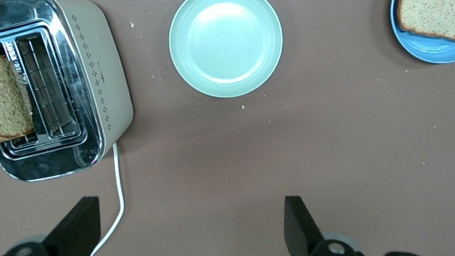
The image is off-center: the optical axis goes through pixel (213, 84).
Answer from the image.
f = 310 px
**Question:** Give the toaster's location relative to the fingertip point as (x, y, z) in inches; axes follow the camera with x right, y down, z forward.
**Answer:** [-7.3, -4.6, 8.9]

